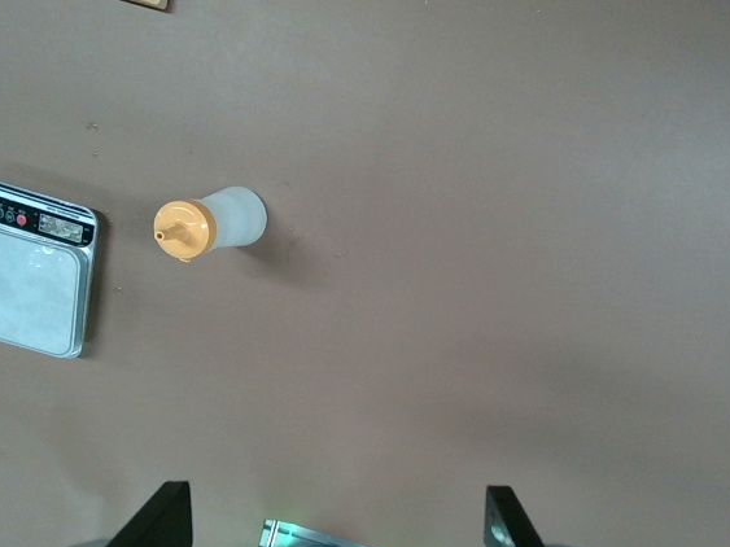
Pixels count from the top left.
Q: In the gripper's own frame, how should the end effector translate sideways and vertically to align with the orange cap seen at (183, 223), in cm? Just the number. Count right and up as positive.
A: (-15.9, 10.7)
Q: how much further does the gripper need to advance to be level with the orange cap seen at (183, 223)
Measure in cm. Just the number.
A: 30.3
